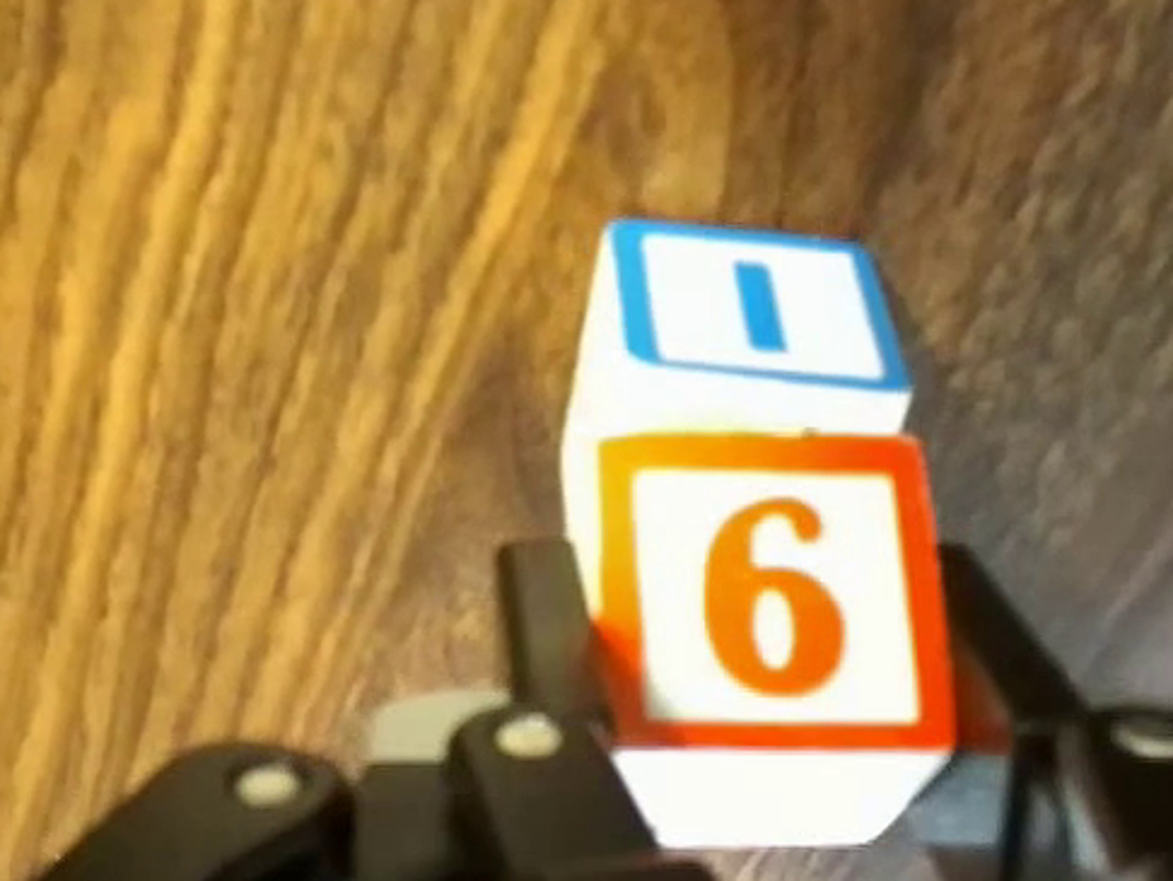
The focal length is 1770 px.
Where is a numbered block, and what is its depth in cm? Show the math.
Position in the image: (775, 643)
Edge pixels: (774, 435), (774, 843)
Size in the image = 843 − 435 = 408 px
True size ≈ 3.7 cm
Distance from the camera = focal length × true size ÷ size in the image = 1770 × 3.7 ÷ 408 = 16.1 cm
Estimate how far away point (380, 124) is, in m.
0.196
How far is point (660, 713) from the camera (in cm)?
14.7
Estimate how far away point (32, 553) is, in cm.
24.2
